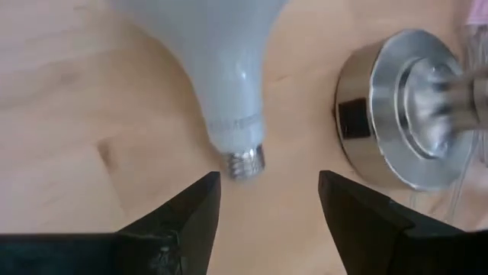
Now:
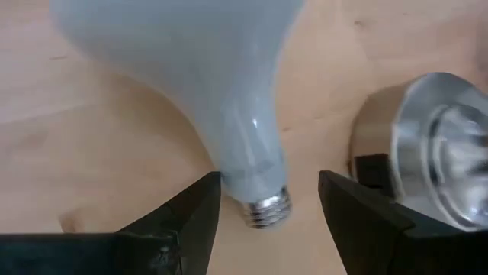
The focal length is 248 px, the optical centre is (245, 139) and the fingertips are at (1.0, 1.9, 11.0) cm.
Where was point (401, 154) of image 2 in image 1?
[376, 106]
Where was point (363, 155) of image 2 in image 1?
[345, 104]
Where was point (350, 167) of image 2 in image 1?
[334, 114]
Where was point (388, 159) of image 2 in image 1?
[366, 109]
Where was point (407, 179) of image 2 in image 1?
[382, 128]
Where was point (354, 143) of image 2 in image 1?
[338, 94]
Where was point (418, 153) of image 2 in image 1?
[391, 102]
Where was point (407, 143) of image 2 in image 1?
[381, 95]
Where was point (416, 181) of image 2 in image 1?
[390, 129]
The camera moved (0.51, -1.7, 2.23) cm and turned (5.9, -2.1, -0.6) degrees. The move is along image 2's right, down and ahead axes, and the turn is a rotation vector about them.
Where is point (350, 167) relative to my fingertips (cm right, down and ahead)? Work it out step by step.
Match in image 1: (334, 114)
Lens distortion: small
With the camera's turn undone = (334, 114) rotated by (-5.9, 2.1, 0.6) degrees = (344, 140)
Shift in y = 140 - 167 = -27 px
Pixels from centre = 140 - 139 = 1 px
Depth = (focal length * move down - pixels from centre * move ahead) / shift = (248 * (-1.7) - 1 * 2.23) / (-27) = (-421.6 - 2.23) / (-27) = -423.83 / (-27) = 15.7 cm
Right of the camera = (x - centre x) * depth / focal length = (350 - 245) * 15.7 / 248 = 6.6 cm
Down from the camera = (y - centre y) * depth / focal length = (167 - 139) * 15.7 / 248 = 1.8 cm
From the fingertips = (right, down, depth) - fingertips = (6.6, 1.8, 15.7) - (1.0, 1.9, 11.0) = (5.6, -0.1, 4.7) cm
Would closing now pinch that exact spot? no
